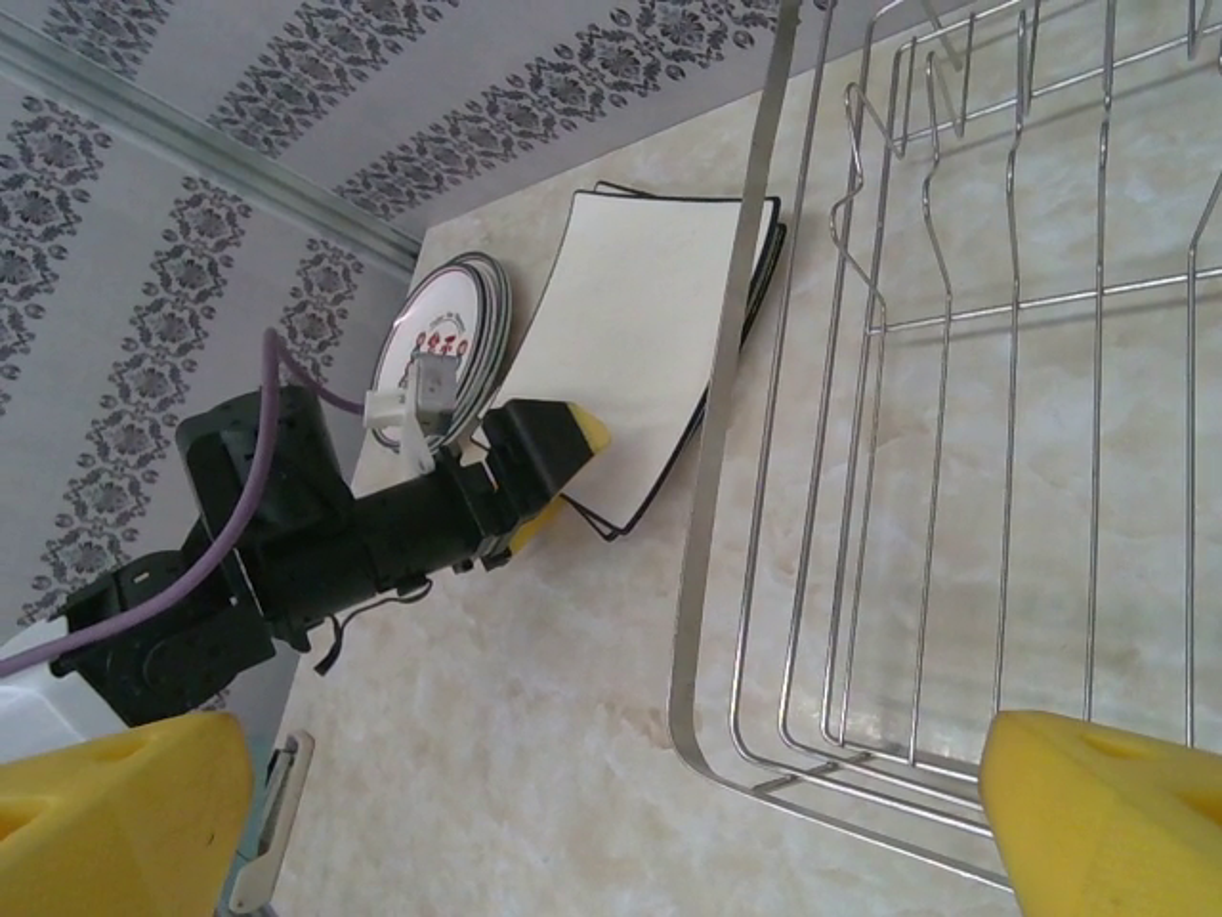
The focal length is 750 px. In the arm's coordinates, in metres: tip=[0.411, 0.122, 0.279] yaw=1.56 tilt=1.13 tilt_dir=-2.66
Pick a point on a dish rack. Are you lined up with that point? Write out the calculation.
Dish rack: at (990, 535)
Spot straight below the gripper: (1149, 809)
Gap right in the picture ≈ -0.028 m
Gap up in the picture ≈ 0.110 m
Picture right, in the arm's axes = (cos(yaw), sin(yaw)) = (cos(1.56), sin(1.56)) = (0.011, 1.000)
Picture up, in the arm's axes = (-sin(yaw), cos(yaw)) = (-1.000, 0.011)
Move = gap right × picture right + gap up × picture up = -0.028 × (0.011, 1.000) + 0.110 × (-1.000, 0.011) = (-0.110, -0.027) m
Goal = tip + move = (0.411, 0.122) + (-0.110, -0.027) = (0.301, 0.095) m
Distance to move = √((-0.110)² + (-0.027)²) = 0.113 m
Lined up (within 0.02 m)? 0.113 ≥ 0.02, so no
